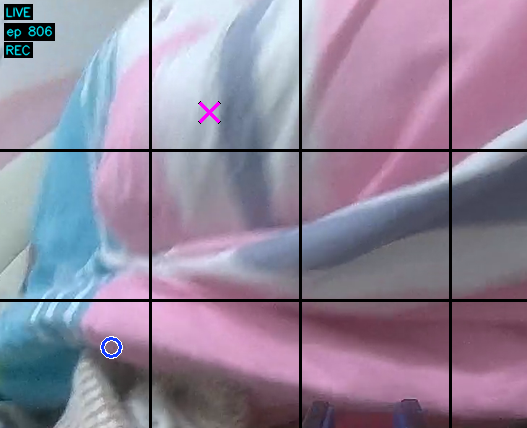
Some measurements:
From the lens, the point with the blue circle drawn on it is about 40.5cm away.
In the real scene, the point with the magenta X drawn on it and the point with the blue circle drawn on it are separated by 19.7cm, point to point.
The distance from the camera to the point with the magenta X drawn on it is 34.2cm.
